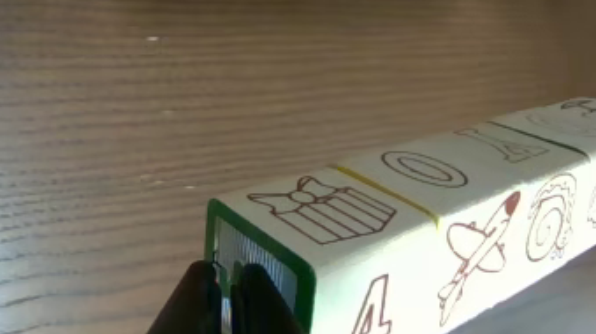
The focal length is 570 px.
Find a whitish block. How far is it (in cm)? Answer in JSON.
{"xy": [398, 238], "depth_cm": 9.9}
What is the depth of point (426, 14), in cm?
26.4
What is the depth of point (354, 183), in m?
0.118
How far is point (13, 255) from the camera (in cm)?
18.0
